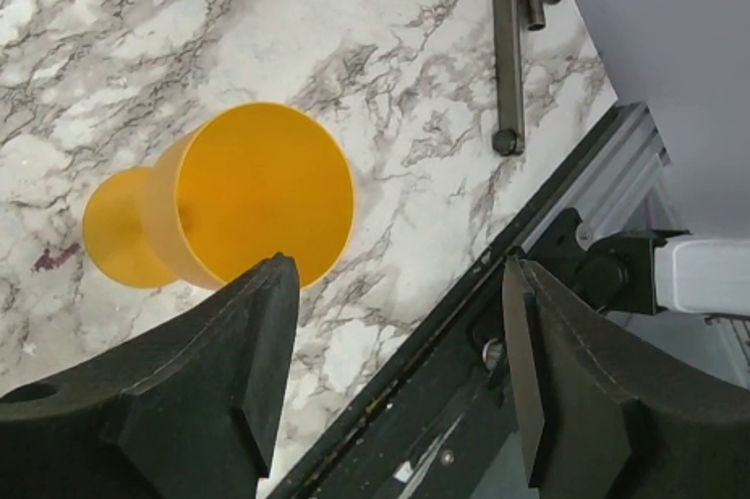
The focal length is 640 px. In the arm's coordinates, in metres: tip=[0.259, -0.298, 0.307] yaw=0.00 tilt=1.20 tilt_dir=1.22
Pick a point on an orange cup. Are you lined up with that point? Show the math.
Orange cup: at (255, 187)
Going straight down, the gripper lands at: (84, 299)
Offset right in the image ≈ 0.051 m
Offset up in the image ≈ 0.056 m
Image right, in the arm's axes = (cos(yaw), sin(yaw)) = (cos(0.00), sin(0.00)) = (1.000, 0.000)
Image up, in the arm's axes = (-sin(yaw), cos(yaw)) = (0.000, 1.000)
Move = offset right * image right + offset up * image up = 0.051 * (1.000, 0.000) + 0.056 * (0.000, 1.000) = (0.051, 0.056) m
New position = tip + move = (0.259, -0.298) + (0.051, 0.056) = (0.310, -0.242) m
Length of the move = sqrt(0.051^2 + 0.056^2) = 0.076 m
Lined up (within 0.02 m)? 0.076 >= 0.02, so no
